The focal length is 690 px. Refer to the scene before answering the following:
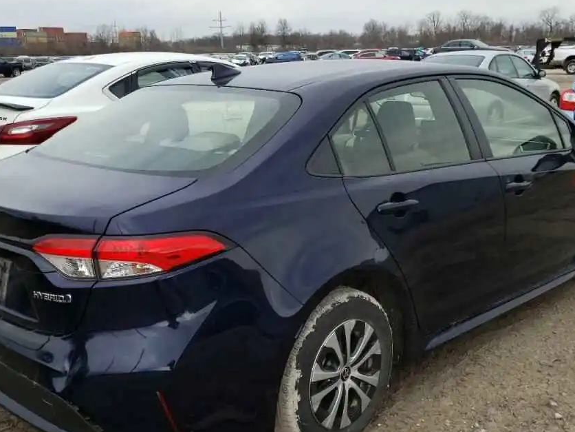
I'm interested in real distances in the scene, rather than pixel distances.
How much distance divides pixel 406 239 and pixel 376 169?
335 mm

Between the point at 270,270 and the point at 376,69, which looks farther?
the point at 376,69

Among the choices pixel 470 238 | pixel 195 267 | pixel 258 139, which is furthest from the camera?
pixel 470 238

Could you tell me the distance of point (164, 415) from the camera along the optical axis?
92.9 inches

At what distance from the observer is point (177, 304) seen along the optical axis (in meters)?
2.31

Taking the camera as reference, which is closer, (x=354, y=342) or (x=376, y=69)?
(x=354, y=342)

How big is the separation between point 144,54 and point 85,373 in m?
5.41

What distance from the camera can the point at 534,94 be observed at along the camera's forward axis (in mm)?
4288

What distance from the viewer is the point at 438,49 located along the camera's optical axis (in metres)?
35.9

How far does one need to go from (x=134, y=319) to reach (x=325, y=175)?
0.99 metres

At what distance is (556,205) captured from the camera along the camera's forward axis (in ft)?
13.2

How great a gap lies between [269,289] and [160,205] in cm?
49

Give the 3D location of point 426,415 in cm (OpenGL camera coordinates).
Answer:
(66, -94, -323)

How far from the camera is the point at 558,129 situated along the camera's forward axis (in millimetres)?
4286

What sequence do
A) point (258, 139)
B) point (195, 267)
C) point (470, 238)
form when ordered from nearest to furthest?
point (195, 267) < point (258, 139) < point (470, 238)

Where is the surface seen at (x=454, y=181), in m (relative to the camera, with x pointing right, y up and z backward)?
(0.81, 0.17, -3.31)

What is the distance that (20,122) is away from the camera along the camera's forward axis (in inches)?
228

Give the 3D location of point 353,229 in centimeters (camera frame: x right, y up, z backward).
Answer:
(27, -6, -281)

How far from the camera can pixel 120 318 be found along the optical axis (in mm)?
2296

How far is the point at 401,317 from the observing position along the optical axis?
3.13 m

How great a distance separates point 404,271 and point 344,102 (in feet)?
2.60

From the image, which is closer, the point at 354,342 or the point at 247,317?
the point at 247,317

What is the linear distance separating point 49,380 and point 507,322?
288cm
